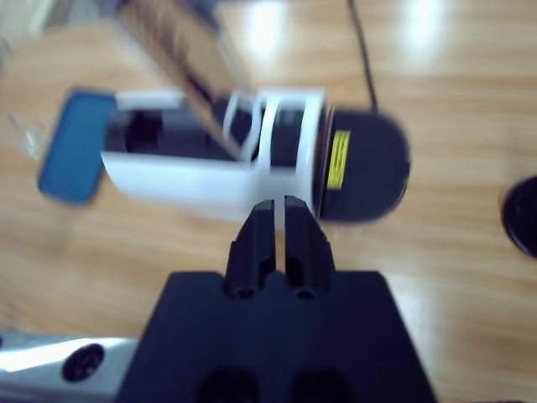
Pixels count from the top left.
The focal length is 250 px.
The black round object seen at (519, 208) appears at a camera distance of thirty-two centimetres.
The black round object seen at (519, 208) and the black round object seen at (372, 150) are twenty-six centimetres apart.
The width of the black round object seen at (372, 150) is seven centimetres.
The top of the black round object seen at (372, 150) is seventeen centimetres above the table.
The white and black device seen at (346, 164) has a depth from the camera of twenty-two centimetres.
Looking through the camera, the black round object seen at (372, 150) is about twenty-one centimetres away.
